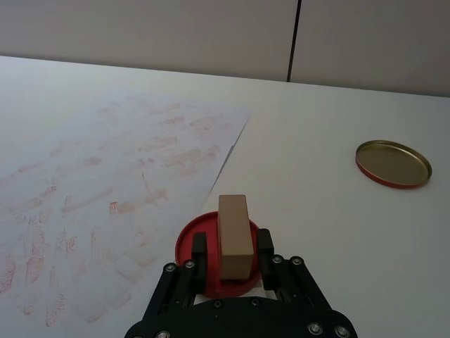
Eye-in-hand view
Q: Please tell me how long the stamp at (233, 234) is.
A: approx. 5 centimeters
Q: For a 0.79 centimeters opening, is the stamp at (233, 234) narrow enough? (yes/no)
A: no
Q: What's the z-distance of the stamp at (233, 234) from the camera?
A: approx. 16 centimeters
